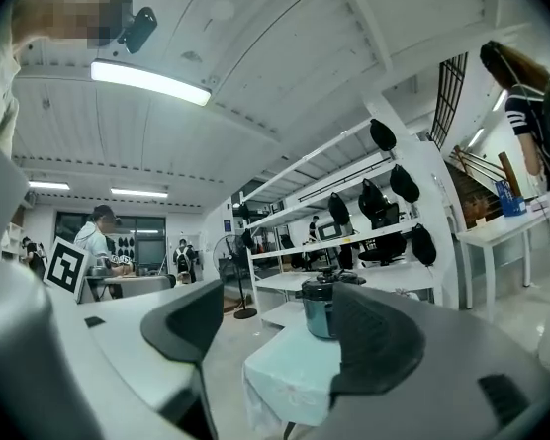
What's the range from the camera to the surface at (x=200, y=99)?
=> 1.12 m
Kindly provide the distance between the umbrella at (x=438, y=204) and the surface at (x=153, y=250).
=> I don't see the umbrella anywhere in the frame.
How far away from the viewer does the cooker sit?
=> 0.49 m
